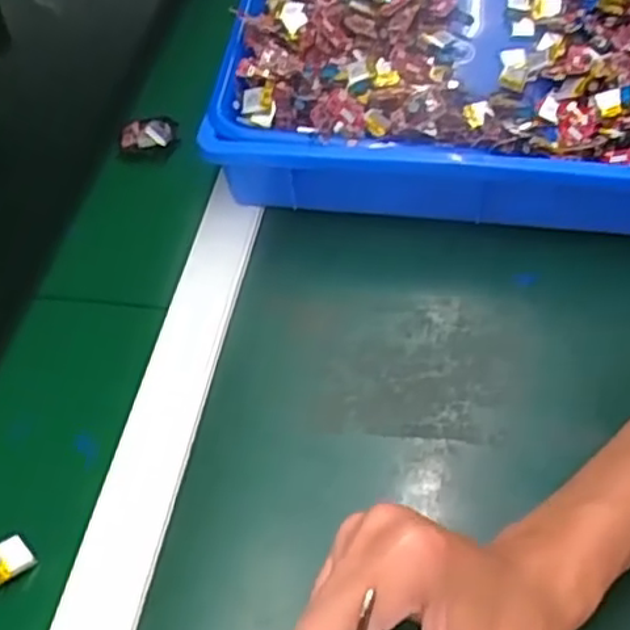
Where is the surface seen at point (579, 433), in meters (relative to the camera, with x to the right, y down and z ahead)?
(0.143, 0.064, 0.426)

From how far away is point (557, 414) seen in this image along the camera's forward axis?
1.433 ft

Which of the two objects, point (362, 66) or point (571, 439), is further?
point (362, 66)

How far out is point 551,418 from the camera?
436 millimetres

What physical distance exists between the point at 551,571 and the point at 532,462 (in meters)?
0.101

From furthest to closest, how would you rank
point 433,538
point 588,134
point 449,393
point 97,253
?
point 97,253, point 588,134, point 449,393, point 433,538

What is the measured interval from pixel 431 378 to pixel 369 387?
1.45 inches

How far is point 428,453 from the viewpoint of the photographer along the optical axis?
16.94 inches

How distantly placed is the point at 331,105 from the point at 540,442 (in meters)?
0.245

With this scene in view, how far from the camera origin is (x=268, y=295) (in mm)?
544

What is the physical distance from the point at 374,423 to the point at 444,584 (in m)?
0.162

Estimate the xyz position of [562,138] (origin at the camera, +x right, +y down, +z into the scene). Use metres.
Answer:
(0.164, -0.117, 0.517)

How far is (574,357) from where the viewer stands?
0.462 m

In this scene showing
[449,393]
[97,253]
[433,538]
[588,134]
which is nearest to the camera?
[433,538]

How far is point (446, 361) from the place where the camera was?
470 mm

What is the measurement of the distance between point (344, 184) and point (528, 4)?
214 millimetres

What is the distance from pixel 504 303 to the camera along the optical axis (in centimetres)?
49.5

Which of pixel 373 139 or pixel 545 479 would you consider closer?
pixel 545 479

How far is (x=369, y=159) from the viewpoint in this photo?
1.643 feet

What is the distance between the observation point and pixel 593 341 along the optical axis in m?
0.469

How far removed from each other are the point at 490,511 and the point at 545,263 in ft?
0.610

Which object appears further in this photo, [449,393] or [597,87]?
[597,87]

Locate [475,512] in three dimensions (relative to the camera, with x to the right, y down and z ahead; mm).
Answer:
(82, 100, 402)
